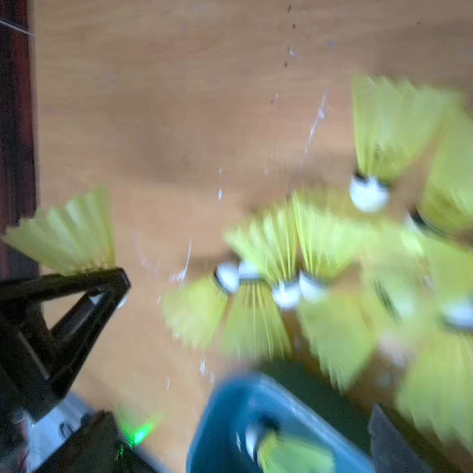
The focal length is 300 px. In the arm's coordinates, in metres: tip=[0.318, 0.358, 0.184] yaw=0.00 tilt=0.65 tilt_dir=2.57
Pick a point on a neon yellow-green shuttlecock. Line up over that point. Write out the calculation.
Neon yellow-green shuttlecock: pixel (297, 465)
Where the gripper would land: (344, 306)
Gap right in the image ≈ -0.035 m
Gap up in the image ≈ -0.145 m
Image right, in the arm's axes = (cos(yaw), sin(yaw)) = (cos(0.00), sin(0.00)) = (1.000, 0.000)
Image up, in the arm's axes = (-sin(yaw), cos(yaw)) = (0.000, 1.000)
Move = gap right × image right + gap up × image up = -0.035 × (1.000, 0.000) + (-0.145) × (0.000, 1.000) = (-0.035, -0.145) m
Target = tip + move = (0.318, 0.358) + (-0.035, -0.145) = (0.283, 0.213) m
Length of the move = √((-0.035)² + (-0.145)²) = 0.149 m
Lined up before moving (within 0.02 m)? 0.149 ≥ 0.02, so no
